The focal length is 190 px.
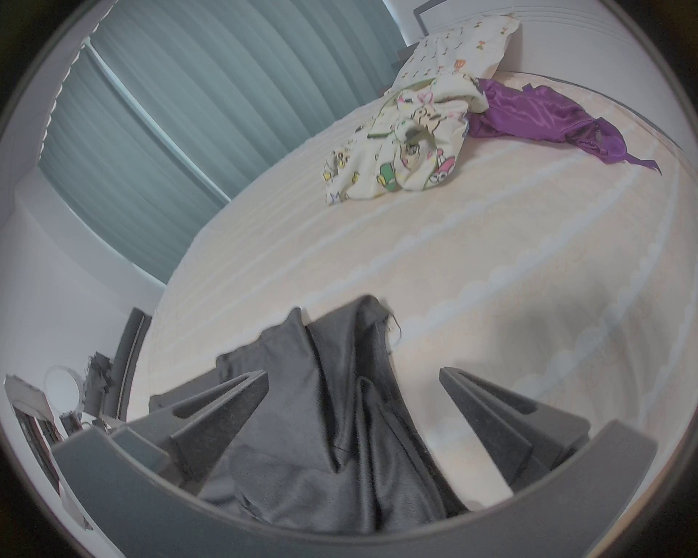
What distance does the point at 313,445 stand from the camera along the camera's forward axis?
11.6 centimetres

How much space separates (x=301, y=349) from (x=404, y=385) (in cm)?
9.7

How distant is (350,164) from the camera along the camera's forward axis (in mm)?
253

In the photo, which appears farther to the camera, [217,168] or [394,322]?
[217,168]

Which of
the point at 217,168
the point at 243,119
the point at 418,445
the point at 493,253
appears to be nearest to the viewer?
the point at 418,445

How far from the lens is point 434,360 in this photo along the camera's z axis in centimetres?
11.8

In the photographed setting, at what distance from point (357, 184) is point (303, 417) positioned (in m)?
0.29

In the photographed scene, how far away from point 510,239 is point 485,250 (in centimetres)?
2.7

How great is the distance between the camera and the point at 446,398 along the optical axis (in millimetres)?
101

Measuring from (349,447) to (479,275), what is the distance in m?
0.16

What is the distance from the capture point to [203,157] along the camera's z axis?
1.04m

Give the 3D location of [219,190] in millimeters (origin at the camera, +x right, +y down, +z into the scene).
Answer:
(-1066, -729, 1281)

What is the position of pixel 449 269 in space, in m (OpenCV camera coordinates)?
(0.085, -0.008, 0.147)

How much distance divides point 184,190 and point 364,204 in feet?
5.84

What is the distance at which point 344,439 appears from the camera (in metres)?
0.11

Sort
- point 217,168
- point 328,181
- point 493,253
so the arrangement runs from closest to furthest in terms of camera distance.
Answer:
1. point 493,253
2. point 328,181
3. point 217,168

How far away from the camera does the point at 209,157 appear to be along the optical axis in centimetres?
106.6

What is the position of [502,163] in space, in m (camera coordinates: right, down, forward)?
(0.196, -0.148, 0.175)

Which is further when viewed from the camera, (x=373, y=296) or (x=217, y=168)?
(x=217, y=168)

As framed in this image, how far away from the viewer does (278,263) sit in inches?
11.20

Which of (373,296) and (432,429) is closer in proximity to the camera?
(432,429)

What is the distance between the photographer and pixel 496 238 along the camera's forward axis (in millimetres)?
137

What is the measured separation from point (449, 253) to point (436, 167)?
0.12 m
